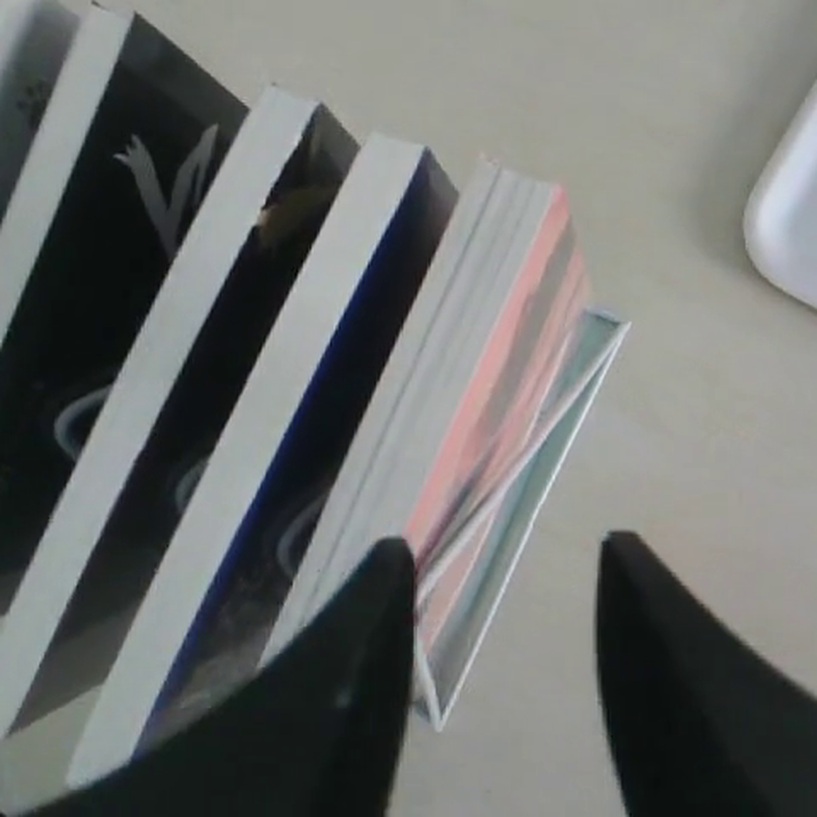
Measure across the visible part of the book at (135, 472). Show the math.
Physical span ≈ 14.0 cm
Opposite edges: (14, 725), (313, 102)
Span in the image = √((313 - 14)² + (725 - 102)²) = 691 px
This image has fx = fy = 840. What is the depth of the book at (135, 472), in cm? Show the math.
Distance from the camera = focal length × physical span / span in the image = 840 × 14.0 / 691 = 17.0 cm
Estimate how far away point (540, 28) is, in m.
0.380
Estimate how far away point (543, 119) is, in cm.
37.6
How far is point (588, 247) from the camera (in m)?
0.366
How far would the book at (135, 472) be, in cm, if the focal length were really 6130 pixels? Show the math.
Distance from the camera = focal length × physical span / span in the image = 6130 × 14.0 / 691 = 124.2 cm
